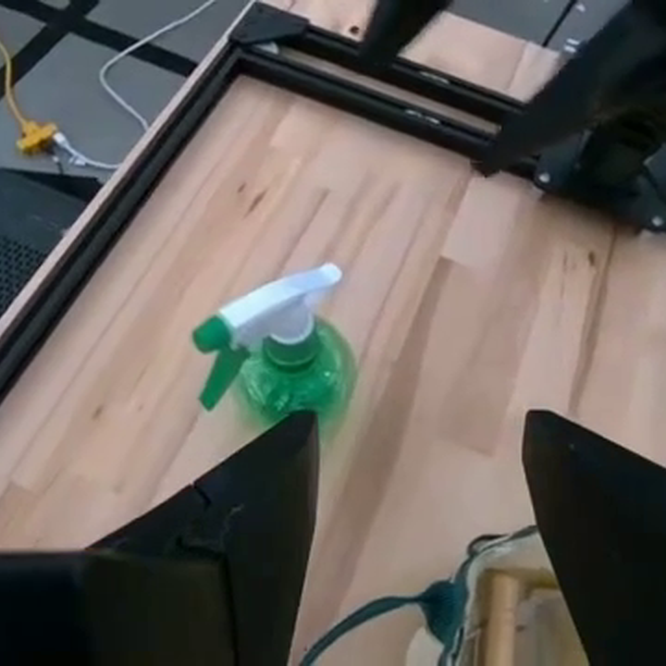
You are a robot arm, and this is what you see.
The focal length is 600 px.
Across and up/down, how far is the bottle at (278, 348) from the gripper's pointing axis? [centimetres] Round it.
6 centimetres to the left and 7 centimetres down
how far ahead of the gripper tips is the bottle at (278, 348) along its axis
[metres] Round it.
0.23 metres
